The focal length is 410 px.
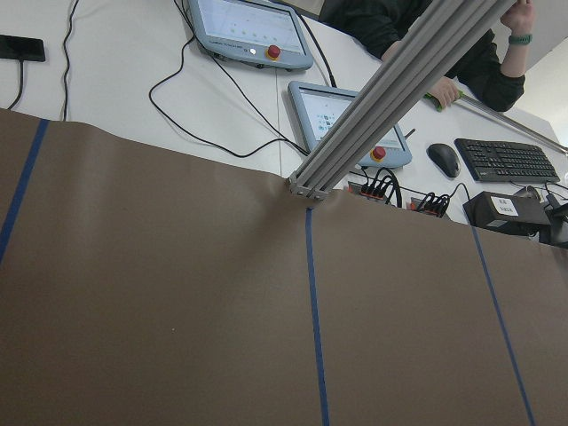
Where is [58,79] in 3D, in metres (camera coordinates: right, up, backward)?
(-0.398, 0.239, -0.724)

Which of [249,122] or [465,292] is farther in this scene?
[249,122]

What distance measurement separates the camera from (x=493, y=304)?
775 millimetres

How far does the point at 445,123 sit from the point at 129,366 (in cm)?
111.8

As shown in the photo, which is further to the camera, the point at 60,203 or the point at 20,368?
the point at 60,203

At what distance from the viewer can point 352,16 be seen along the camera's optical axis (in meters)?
1.217

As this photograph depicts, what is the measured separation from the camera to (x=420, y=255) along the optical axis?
2.468 feet

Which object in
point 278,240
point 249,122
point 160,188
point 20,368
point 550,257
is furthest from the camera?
point 550,257

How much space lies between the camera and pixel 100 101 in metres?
0.741

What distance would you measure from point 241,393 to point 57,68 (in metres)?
0.640

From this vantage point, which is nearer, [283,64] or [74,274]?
[74,274]

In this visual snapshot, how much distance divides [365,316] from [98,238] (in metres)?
0.395

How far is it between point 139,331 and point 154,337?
0.019 meters

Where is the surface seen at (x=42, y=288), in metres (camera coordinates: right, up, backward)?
(-0.268, -0.082, -0.455)

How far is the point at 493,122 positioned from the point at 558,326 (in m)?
0.782

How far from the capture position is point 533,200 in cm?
111.9

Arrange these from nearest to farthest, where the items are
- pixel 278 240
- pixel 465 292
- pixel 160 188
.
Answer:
pixel 160 188
pixel 278 240
pixel 465 292

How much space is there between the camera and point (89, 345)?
1.473ft

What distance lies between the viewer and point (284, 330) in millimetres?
560

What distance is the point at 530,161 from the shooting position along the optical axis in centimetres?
132.6

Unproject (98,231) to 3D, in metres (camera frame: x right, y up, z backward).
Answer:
(-0.231, -0.021, -0.514)

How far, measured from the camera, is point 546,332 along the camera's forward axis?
80.6cm

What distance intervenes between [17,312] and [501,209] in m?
1.016
